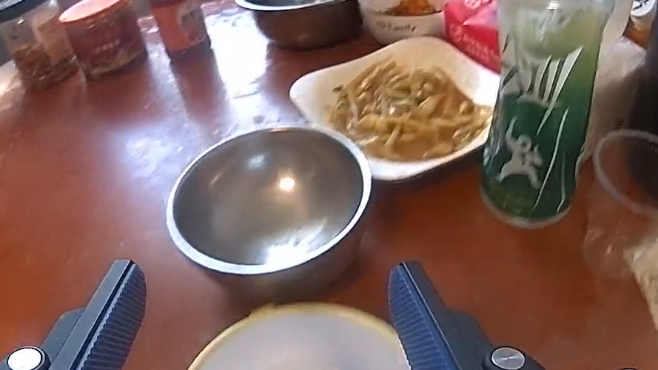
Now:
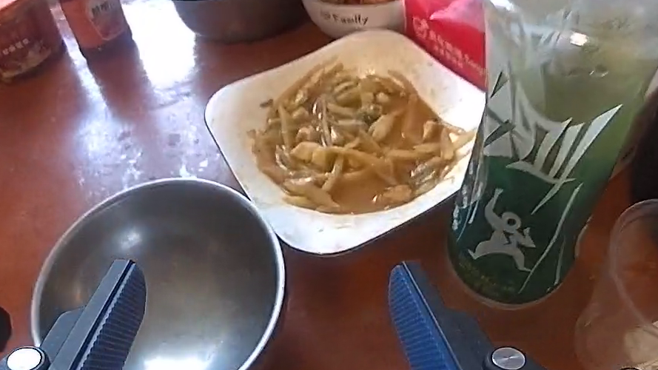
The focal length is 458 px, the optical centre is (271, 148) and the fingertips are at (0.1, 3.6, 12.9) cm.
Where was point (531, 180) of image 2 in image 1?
[534, 107]
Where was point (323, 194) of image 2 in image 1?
[386, 149]
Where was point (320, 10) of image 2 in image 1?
[377, 21]
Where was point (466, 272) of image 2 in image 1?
[495, 194]
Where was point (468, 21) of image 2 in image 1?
[492, 25]
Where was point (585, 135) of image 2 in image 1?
[563, 66]
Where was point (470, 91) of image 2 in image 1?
[493, 78]
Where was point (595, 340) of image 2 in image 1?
[599, 254]
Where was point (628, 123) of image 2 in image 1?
[593, 60]
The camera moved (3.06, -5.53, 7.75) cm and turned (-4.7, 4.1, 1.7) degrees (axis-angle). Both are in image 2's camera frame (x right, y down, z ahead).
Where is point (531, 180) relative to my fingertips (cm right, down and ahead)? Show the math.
In image 1: (534, 107)
Lens distortion: too large to triangulate
Depth ≈ 14.4 cm
Right of the camera ≈ 9.3 cm
Down from the camera ≈ 1.2 cm
Offset = (right, down, depth) - fingertips = (9.3, 1.2, 14.4) - (0.1, 3.6, 12.9) = (9.2, -2.4, 1.5) cm
Is that point where the fingertips would close? no
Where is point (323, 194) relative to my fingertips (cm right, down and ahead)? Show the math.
In image 1: (386, 149)
Lens distortion: small
Without the rotation = (386, 149) rotated by (4.7, -4.1, -1.7) degrees = (351, 109)
Parallax in y = 109 - 194 = -85 px
Pixels from centre = 109 - 148 = -39 px
Depth = (focal length · move down - pixels from centre · move ahead) / parallax = (458 · (-5.53) - (-39) · 7.75) / (-85) = (-2532.74 - (-302.25)) / (-85) = -2230.49 / (-85) = 26.2 cm
Right of the camera = (x - centre x) · depth / focal length = (323 - 271) · 26.2 / 458 = 3.0 cm
Down from the camera = (y - centre y) · depth / focal length = (194 - 148) · 26.2 / 458 = 2.6 cm
Offset = (right, down, depth) - fingertips = (3.0, 2.6, 26.2) - (0.1, 3.6, 12.9) = (2.9, -1.0, 13.3) cm
Is that point where the fingertips would close? no
